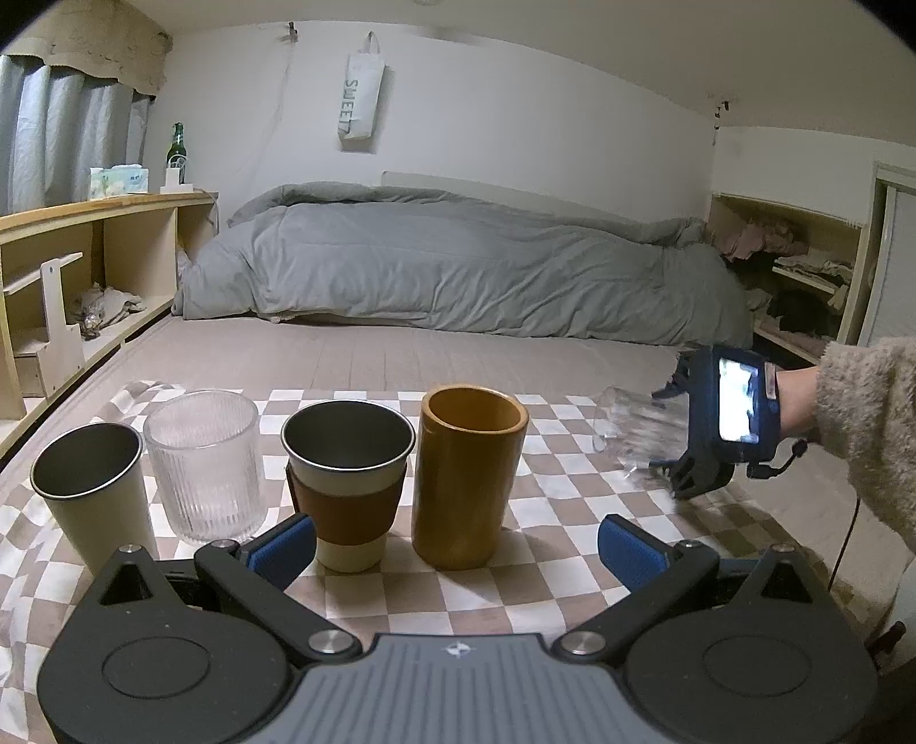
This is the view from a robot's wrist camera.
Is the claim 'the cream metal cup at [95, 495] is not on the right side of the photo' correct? Yes
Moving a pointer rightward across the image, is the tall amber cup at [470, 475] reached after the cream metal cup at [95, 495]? Yes
